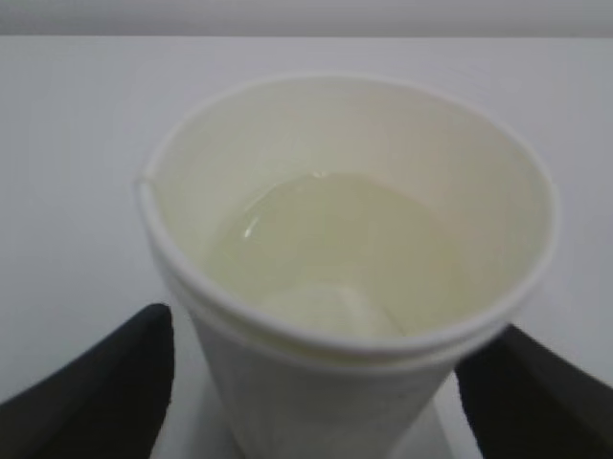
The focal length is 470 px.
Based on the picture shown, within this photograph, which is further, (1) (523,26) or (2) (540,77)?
(1) (523,26)

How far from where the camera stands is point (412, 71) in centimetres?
32.2

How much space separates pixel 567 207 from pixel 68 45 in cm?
31.8

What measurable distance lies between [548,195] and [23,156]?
0.246 meters

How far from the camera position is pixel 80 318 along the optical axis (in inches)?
6.36

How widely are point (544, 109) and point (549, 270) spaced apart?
142mm

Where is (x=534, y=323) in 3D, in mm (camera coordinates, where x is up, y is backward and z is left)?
(-39, -171, -82)

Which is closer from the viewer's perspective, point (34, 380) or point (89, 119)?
point (34, 380)

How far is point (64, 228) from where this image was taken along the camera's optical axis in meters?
0.193

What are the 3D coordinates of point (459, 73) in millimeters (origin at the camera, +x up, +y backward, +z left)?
(96, -324, -104)

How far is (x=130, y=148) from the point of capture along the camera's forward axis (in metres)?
0.237

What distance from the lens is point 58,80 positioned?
28.4 centimetres

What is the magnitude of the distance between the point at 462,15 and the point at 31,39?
0.320 m

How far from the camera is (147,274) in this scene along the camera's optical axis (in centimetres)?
17.7

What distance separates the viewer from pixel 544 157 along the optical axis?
252mm

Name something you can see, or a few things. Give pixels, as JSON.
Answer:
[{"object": "paper cup", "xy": [345, 143]}]

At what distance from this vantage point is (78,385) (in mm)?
79

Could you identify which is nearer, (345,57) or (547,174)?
(547,174)
